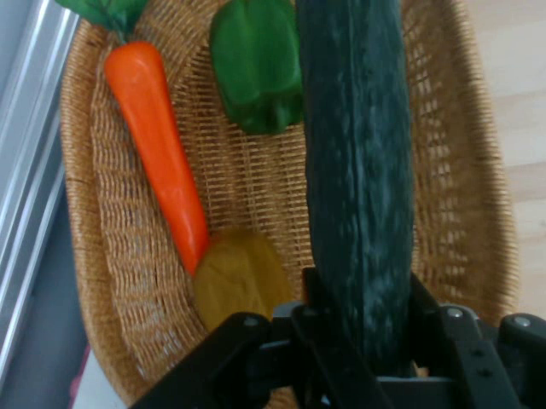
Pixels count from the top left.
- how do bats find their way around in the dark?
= many bats use echolocation, making high-pitched calls and listening for the echoes.
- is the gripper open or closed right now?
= it looks partly open, with its fingers around the end of a long dark green vegetable.
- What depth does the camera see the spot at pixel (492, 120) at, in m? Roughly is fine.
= 0.28
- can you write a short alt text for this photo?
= a view from above of a black gripper over a woven basket of vegetables.
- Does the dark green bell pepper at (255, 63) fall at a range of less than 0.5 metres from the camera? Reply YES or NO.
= YES
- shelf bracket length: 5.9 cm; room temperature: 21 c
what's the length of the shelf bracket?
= 5.9 cm
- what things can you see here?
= a cucumber, carrot, green pepper, yellow-brown potato-like vegetable, wicker basket and black gripper
